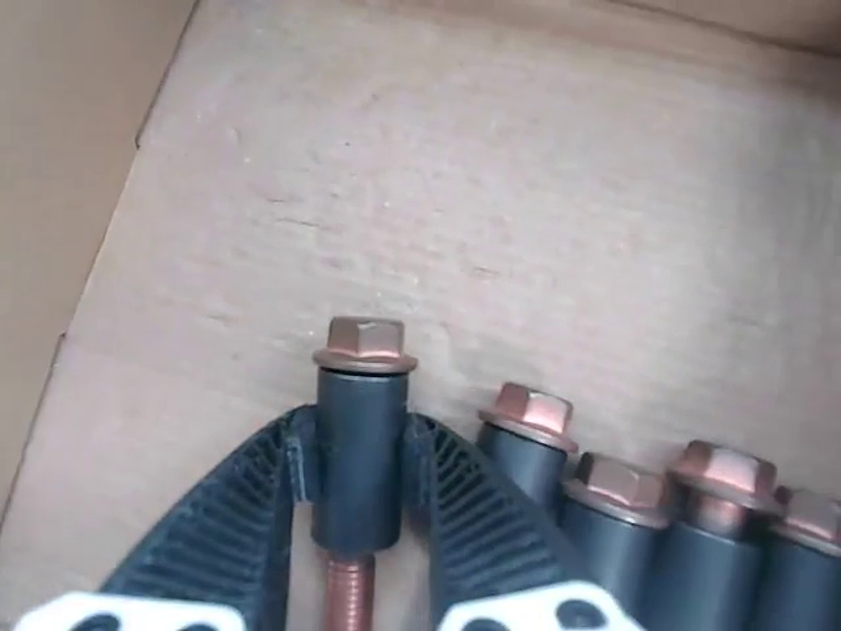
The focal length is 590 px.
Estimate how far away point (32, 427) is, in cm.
15.1
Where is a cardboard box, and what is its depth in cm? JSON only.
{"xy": [585, 191], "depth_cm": 14.5}
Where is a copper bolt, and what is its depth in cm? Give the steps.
Location: (535, 414)
Edge pixels: (526, 437), (542, 392)
Size in pixels = √((542 - 526)² + (437 - 392)²) = 48 px
Real size ≈ 1.0 cm
Distance = focal length · real size / size in pixels = 590 · 1.0 / 48 = 12.3 cm
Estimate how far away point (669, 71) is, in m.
0.145
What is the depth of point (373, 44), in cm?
15.6
